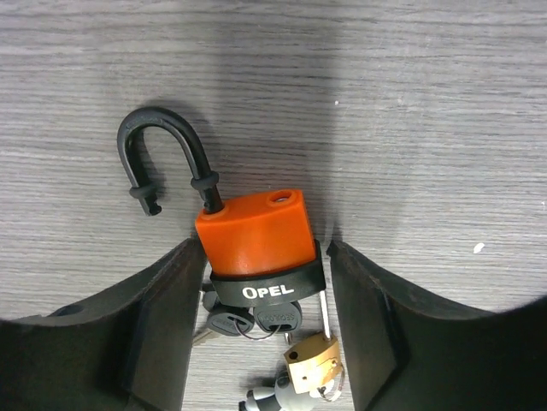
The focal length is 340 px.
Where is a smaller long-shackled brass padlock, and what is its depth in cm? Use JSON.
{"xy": [314, 361], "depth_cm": 17.3}
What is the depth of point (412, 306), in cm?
7.6
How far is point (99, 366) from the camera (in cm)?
5.8
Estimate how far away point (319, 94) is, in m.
0.11
